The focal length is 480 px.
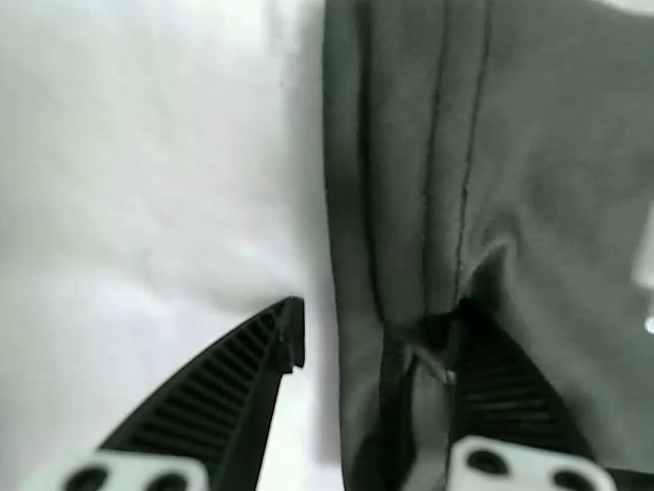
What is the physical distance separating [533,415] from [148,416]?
0.224 feet

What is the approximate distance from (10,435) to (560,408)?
0.509 feet

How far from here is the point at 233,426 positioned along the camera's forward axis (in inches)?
3.40

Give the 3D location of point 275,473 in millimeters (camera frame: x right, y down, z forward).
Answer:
(-17, 77, 162)

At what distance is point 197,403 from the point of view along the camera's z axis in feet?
0.295

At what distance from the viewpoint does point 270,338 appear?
0.109 meters

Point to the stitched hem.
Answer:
[412, 202]

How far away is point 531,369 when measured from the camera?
94mm

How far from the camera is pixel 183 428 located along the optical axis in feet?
0.278

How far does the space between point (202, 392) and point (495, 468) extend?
5.4 cm

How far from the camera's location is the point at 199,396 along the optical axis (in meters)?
0.092

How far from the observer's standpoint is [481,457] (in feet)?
0.248

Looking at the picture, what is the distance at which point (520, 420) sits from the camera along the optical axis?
8.3 centimetres

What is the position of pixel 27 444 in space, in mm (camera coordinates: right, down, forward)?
(-93, 62, 148)
